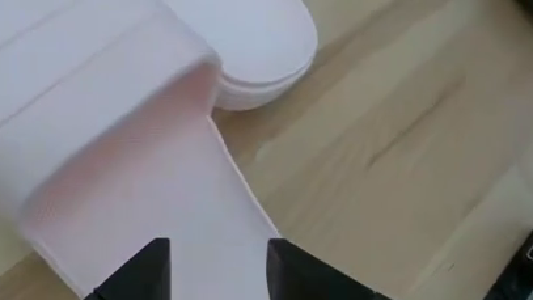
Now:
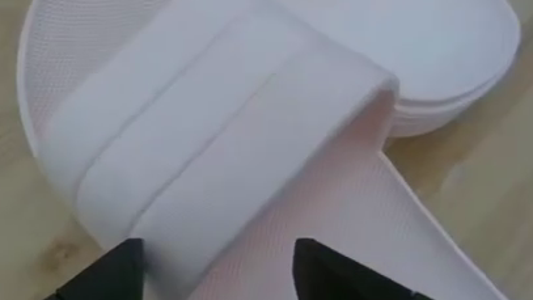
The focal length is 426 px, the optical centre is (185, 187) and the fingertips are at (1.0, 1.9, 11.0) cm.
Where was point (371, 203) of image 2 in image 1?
[196, 156]
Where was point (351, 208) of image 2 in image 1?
[180, 158]
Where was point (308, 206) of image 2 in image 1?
[142, 150]
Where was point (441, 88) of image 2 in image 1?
[257, 74]
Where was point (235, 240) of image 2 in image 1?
[69, 163]
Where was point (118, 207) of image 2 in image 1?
out of view
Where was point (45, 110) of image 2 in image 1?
out of view
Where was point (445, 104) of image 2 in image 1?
[259, 87]
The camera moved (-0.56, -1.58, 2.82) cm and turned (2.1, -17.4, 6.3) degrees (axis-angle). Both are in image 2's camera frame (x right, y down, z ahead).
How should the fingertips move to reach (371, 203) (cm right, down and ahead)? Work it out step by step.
Same point in image 1: (196, 156)
Lens distortion: small
Corrected for the turn = (196, 156) rotated by (-2.1, 17.4, -6.3) degrees = (327, 162)
Disparity in x = 327 - 371 = -44 px
Pixels from centre = 327 - 185 = 142 px
Depth = (focal length * move right - pixels from centre * move ahead) / disparity = (426 * (-0.56) - 142 * 2.82) / (-44) = (-238.56 - 400.44) / (-44) = -639 / (-44) = 14.5 cm
Right of the camera = (x - centre x) * depth / focal length = (371 - 185) * 14.5 / 426 = 6.3 cm
Down from the camera = (y - centre y) * depth / focal length = (203 - 187) * 14.5 / 426 = 0.5 cm
Offset = (right, down, depth) - fingertips = (6.3, 0.5, 14.5) - (1.0, 1.9, 11.0) = (5.3, -1.4, 3.5) cm
Between the fingers? no
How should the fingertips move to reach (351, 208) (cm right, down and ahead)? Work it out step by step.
Same point in image 1: (180, 158)
Lens distortion: small
Corrected for the turn = (180, 158) rotated by (-2.1, 17.4, -6.3) degrees = (310, 166)
Disparity in y = 166 - 208 = -42 px
Pixels from centre = 166 - 187 = -21 px
Depth = (focal length * move down - pixels from centre * move ahead) / disparity = (426 * (-1.58) - (-21) * 2.82) / (-42) = (-673.08 - (-59.22)) / (-42) = -613.86 / (-42) = 14.6 cm
Right of the camera = (x - centre x) * depth / focal length = (351 - 185) * 14.6 / 426 = 5.7 cm
Down from the camera = (y - centre y) * depth / focal length = (208 - 187) * 14.6 / 426 = 0.7 cm
Offset = (right, down, depth) - fingertips = (5.7, 0.7, 14.6) - (1.0, 1.9, 11.0) = (4.7, -1.2, 3.6) cm
Between the fingers? no
